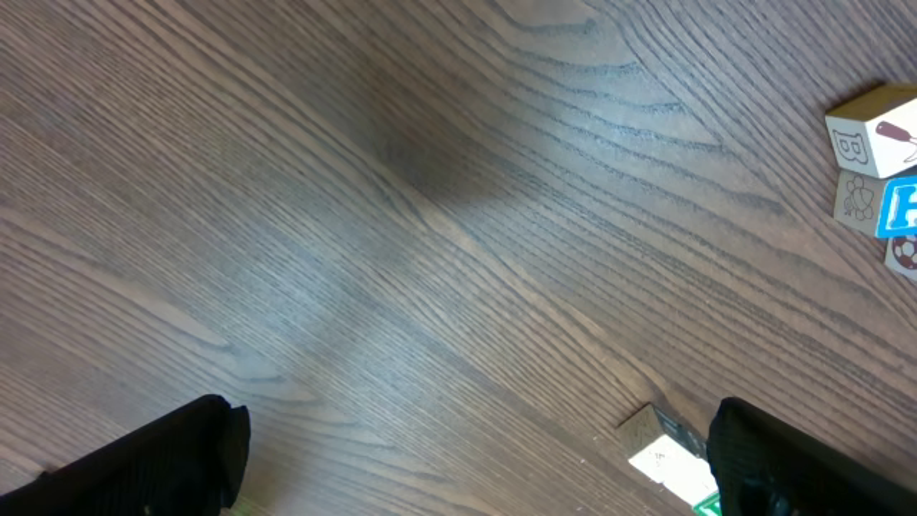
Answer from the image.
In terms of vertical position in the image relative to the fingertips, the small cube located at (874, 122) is further up.
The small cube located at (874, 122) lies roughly 9 inches from the fingertips.
